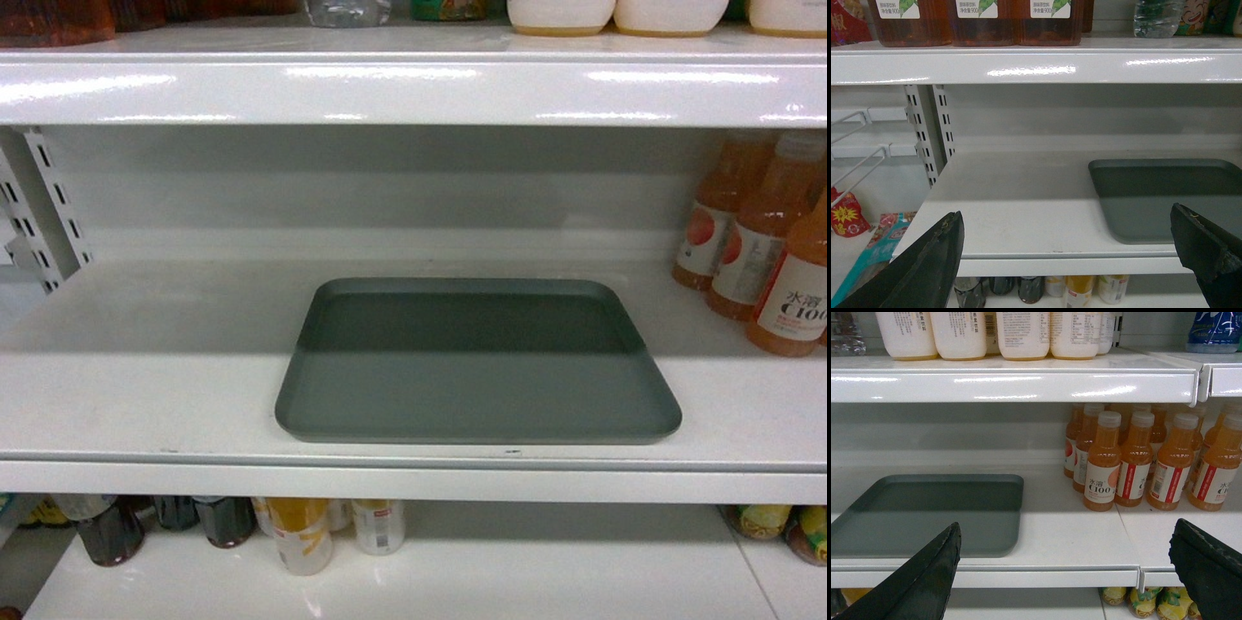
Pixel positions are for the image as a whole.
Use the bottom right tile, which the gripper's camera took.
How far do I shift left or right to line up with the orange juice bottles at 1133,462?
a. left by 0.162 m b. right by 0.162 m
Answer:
b
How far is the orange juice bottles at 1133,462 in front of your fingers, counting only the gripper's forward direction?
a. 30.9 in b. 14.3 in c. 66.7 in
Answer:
b
